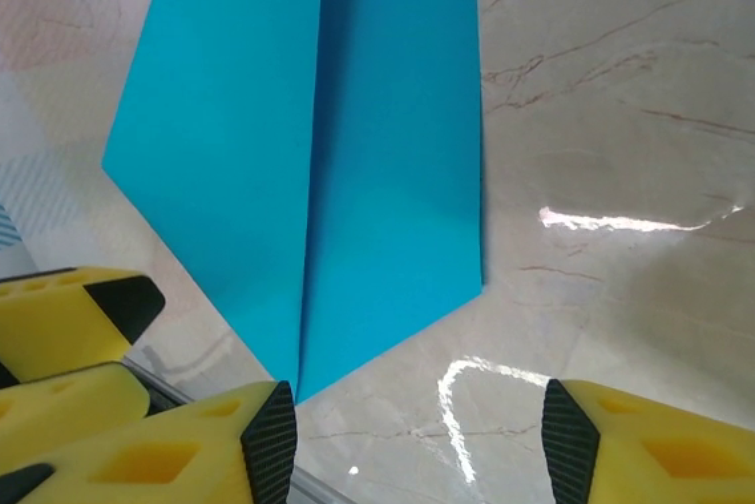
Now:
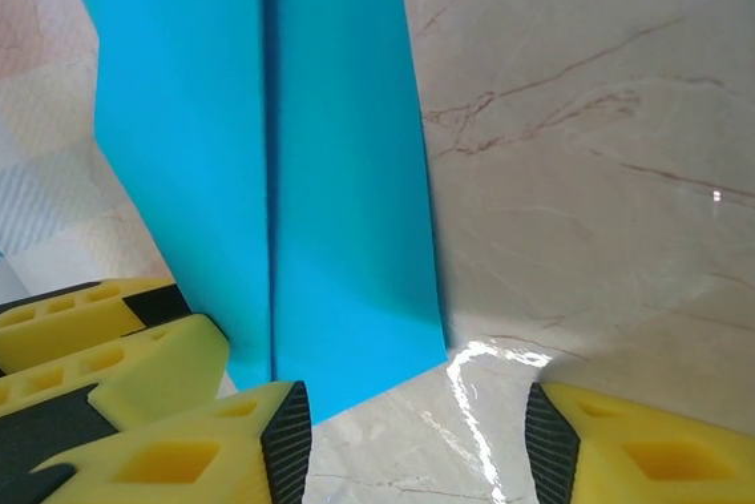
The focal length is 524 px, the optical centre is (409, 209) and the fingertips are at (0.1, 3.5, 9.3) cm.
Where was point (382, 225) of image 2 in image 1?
[436, 173]
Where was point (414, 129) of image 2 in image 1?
[473, 88]
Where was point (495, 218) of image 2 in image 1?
[534, 161]
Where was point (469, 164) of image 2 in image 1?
[517, 115]
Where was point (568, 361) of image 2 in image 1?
[587, 284]
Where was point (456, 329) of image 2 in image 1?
[492, 265]
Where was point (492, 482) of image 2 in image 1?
[509, 413]
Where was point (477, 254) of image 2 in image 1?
[516, 194]
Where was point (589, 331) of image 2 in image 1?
[607, 255]
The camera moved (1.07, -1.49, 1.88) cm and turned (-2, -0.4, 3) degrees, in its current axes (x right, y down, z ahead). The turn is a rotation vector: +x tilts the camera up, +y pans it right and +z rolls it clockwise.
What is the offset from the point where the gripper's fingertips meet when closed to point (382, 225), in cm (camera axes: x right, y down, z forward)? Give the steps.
Match in image 1: (436, 173)
Lens distortion: small
Without the rotation = (436, 173) rotated by (2, 0.4, -3) degrees = (437, 153)
Parallax in y = 153 − 225 = -72 px
Pixels from centre = 153 − 209 = -56 px
Depth = (focal length × move down − pixels from centre × move ahead) / parallax = (524 × (-1.49) − (-56) × 1.88) / (-72) = (-780.76 − (-105.28)) / (-72) = -675.48 / (-72) = 9.4 cm
Right of the camera = (x − centre x) × depth / focal length = (382 − 409) × 9.4 / 524 = -0.5 cm
Down from the camera = (y − centre y) × depth / focal length = (225 − 209) × 9.4 / 524 = 0.3 cm
Offset = (right, down, depth) − fingertips = (-0.5, 0.3, 9.4) − (0.1, 3.5, 9.3) = (-0.6, -3.2, 0.1) cm
If I closed now, would that point be between the fingertips? no
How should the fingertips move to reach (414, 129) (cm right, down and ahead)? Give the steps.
Match in image 1: (473, 88)
Lens distortion: small
Without the rotation = (473, 88) rotated by (2, 0.4, -3) degrees = (470, 65)
Parallax in y = 65 − 129 = -64 px
Pixels from centre = 65 − 209 = -144 px
Depth = (focal length × move down − pixels from centre × move ahead) / parallax = (524 × (-1.49) − (-144) × 1.88) / (-64) = (-780.76 − (-270.72)) / (-64) = -510.04 / (-64) = 8.0 cm
Right of the camera = (x − centre x) × depth / focal length = (414 − 409) × 8.0 / 524 = 0.1 cm
Down from the camera = (y − centre y) × depth / focal length = (129 − 209) × 8.0 / 524 = -1.2 cm
Offset = (right, down, depth) − fingertips = (0.1, -1.2, 8.0) − (0.1, 3.5, 9.3) = (0.0, -4.7, -1.3) cm
If I closed now, would that point be between the fingertips? no
